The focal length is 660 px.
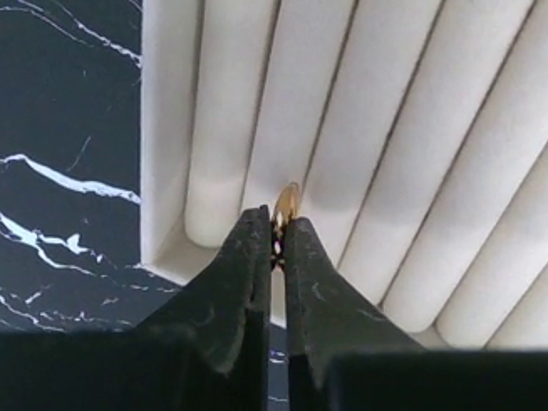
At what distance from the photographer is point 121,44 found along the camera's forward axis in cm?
17.2

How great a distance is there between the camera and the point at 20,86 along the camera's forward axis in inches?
7.85

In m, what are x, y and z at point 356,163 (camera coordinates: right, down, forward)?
(0.019, -0.010, 0.152)

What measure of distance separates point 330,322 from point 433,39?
6.3 centimetres

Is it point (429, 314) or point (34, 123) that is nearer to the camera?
point (429, 314)

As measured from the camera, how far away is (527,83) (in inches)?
4.79

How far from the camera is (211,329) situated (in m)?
0.09

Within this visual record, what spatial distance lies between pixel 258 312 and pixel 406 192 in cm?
7.0

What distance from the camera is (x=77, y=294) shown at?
28.2 cm

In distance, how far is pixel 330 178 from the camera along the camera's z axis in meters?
0.16

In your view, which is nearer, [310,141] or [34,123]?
[310,141]

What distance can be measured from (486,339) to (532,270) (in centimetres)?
3.1

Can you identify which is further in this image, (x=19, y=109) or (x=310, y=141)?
(x=19, y=109)

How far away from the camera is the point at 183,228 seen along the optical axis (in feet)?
0.63

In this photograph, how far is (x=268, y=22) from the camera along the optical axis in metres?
0.13

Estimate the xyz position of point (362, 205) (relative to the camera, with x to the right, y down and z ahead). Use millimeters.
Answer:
(22, 0, 162)

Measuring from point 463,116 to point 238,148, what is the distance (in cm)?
5.7
